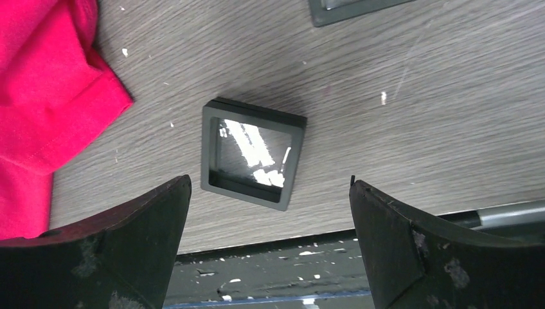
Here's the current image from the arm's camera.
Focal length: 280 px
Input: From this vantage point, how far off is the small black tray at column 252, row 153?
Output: about 8.5 in
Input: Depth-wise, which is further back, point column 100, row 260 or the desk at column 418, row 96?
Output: the desk at column 418, row 96
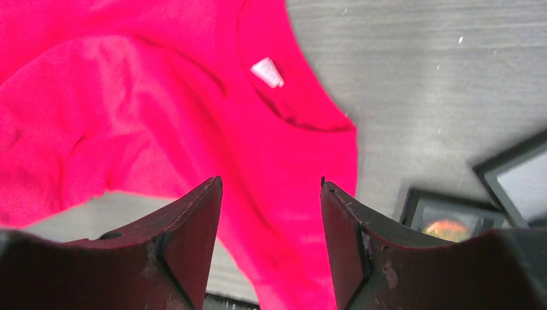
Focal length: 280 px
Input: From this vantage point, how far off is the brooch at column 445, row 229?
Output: about 9.5 in
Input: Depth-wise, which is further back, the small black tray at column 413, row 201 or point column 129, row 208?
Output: point column 129, row 208
